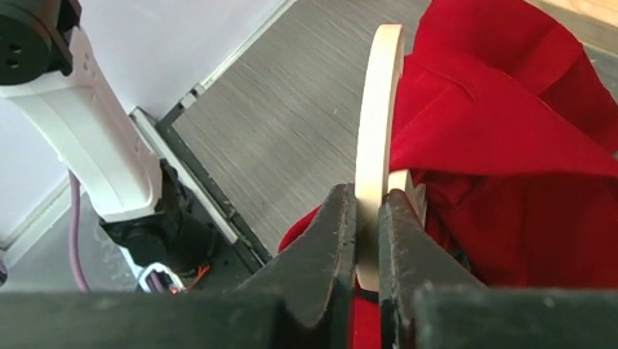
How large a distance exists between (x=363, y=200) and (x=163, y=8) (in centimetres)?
77.9

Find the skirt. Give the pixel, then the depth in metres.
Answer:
(560, 151), 0.227 metres

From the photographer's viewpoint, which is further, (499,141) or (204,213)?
(204,213)

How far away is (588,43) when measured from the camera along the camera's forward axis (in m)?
0.54

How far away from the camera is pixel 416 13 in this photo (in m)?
0.69

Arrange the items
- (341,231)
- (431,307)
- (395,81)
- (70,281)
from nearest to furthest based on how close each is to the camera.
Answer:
1. (431,307)
2. (341,231)
3. (395,81)
4. (70,281)

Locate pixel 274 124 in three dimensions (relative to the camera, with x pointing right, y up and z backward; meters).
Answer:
(-0.043, 0.066, -0.729)

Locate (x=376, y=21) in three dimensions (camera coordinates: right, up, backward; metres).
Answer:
(0.089, 0.203, -0.720)

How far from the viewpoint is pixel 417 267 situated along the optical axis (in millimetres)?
90

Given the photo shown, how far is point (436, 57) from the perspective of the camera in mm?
255

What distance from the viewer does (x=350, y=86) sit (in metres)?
0.69

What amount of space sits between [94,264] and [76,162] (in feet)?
1.04

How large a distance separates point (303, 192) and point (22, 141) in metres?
0.44

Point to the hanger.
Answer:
[376, 112]

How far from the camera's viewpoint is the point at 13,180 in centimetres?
86.3

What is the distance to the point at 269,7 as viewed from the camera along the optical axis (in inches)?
34.25

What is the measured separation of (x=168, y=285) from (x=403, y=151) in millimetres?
559

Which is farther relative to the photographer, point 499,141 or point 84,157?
point 84,157

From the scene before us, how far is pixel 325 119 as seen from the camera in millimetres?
686
